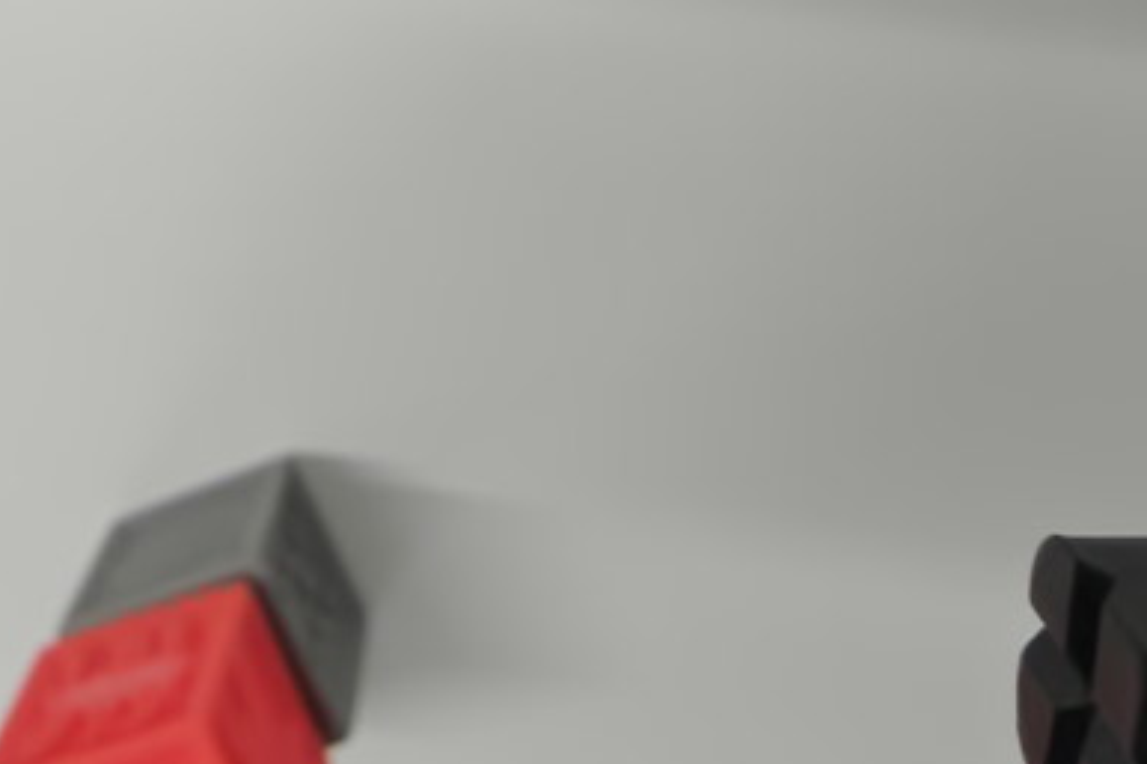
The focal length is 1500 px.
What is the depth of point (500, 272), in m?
0.388
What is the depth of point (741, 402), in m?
0.395
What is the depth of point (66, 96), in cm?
38.0
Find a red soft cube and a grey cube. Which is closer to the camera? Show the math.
Red soft cube: pixel (156, 753), depth ≈ 30.5 cm
Grey cube: pixel (254, 524), depth ≈ 37.2 cm
Depths: 30.5 < 37.2
Closer: red soft cube
